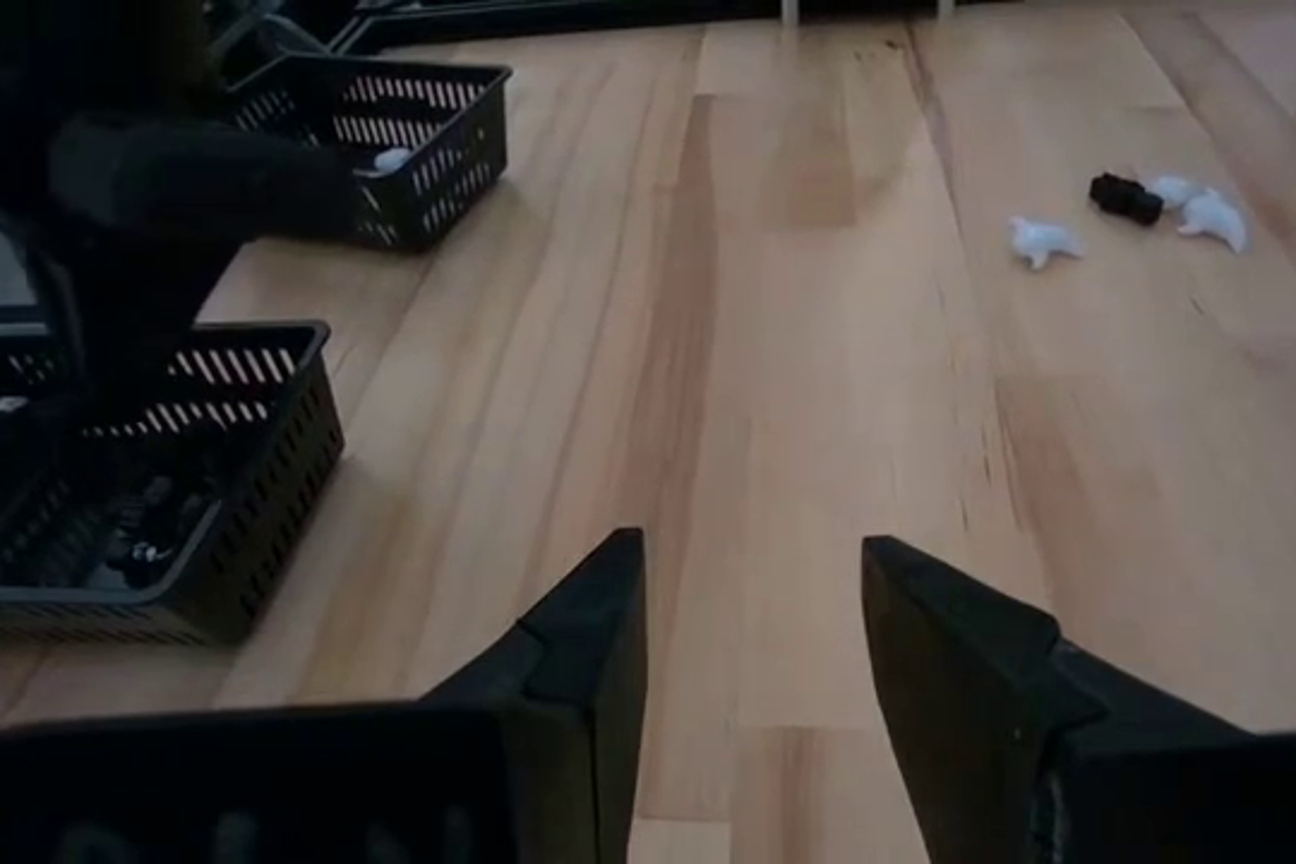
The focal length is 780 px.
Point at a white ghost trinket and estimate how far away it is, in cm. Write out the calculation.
Pixel: (1040, 238)
Edge pixels: (1011, 240), (1082, 256)
Size in pixels = √((1082 - 1011)² + (256 - 240)²) = 73 px
Real size ≈ 3.2 cm
Depth = focal length × real size / size in pixels = 780 × 3.2 / 73 = 34.2 cm
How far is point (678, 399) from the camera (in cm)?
30.7
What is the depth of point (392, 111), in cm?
44.2
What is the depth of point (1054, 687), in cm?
6.6
